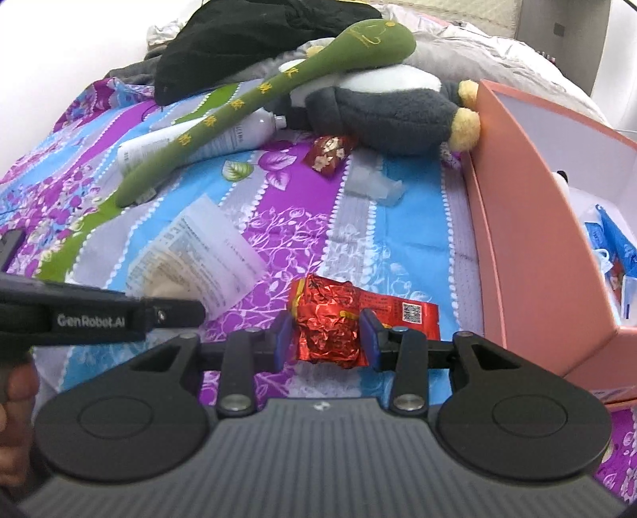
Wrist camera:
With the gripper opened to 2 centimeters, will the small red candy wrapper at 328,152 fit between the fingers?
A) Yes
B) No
B) No
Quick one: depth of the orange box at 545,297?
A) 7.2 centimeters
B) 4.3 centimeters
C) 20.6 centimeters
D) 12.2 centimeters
D) 12.2 centimeters
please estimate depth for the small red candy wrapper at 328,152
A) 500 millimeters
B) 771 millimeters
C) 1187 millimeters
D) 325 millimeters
D) 325 millimeters
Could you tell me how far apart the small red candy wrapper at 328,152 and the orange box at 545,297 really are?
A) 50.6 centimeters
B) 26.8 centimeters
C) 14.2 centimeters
B) 26.8 centimeters
